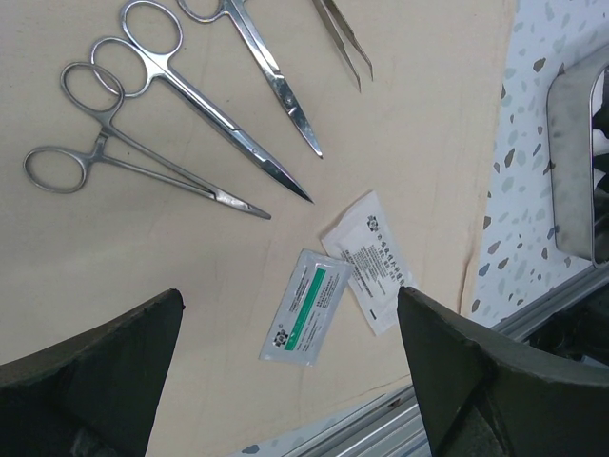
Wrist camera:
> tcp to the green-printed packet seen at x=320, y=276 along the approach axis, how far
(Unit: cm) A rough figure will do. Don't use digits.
nine centimetres
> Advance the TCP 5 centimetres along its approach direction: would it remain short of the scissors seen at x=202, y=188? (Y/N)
Y
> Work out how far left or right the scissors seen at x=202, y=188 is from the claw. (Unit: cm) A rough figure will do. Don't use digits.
left: six centimetres
